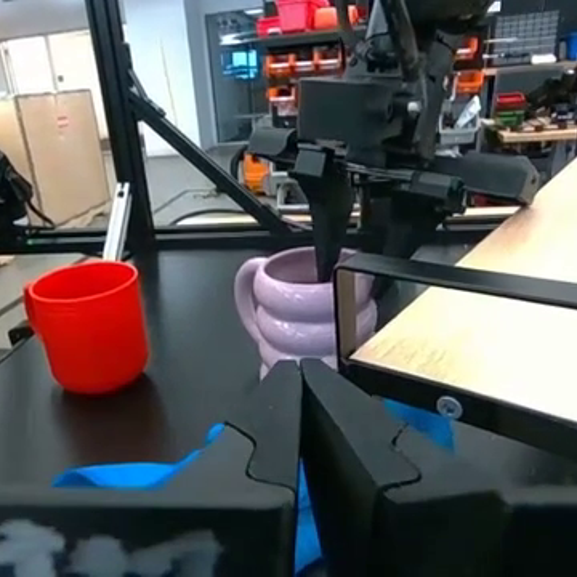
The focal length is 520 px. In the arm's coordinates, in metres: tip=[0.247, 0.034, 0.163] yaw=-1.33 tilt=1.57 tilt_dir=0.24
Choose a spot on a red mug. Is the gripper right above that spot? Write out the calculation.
Red mug: at (80, 302)
Spot straight below the gripper: (302, 487)
Gap right in the picture ≈ -0.141 m
Gap up in the picture ≈ 0.264 m
Picture right, in the arm's axes = (cos(yaw), sin(yaw)) = (cos(-1.33), sin(-1.33)) = (0.238, -0.971)
Picture up, in the arm's axes = (-sin(yaw), cos(yaw)) = (0.971, 0.238)
Move = gap right × picture right + gap up × picture up = -0.141 × (0.238, -0.971) + 0.264 × (0.971, 0.238) = (0.223, 0.200) m
Target = tip + move = (0.247, 0.034) + (0.223, 0.200) = (0.470, 0.234) m
Distance to move = √(0.223² + 0.200²) = 0.300 m
Lined up (within 0.02 m)? 0.300 ≥ 0.02, so no
